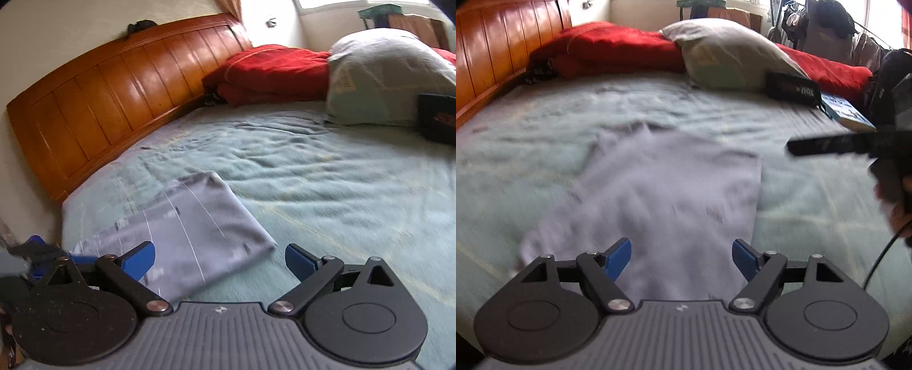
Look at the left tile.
The segment joining the pale green blanket located at x=327, y=199 and the orange-brown wooden headboard located at x=114, y=94 has a length of 96.7 cm.
The distance from the camera to the spot at x=134, y=325 comes out to 4.8 cm.
The estimated depth of the pale green blanket located at x=327, y=199 from the camera is 24.8 cm.
Seen from the camera, the crumpled red blanket located at x=270, y=74 lies at a depth of 63.3 cm.
In terms of distance to the camera, between the orange-brown wooden headboard located at x=114, y=94 and the plump grey-white pillow located at x=385, y=77 the larger belongs to the orange-brown wooden headboard.
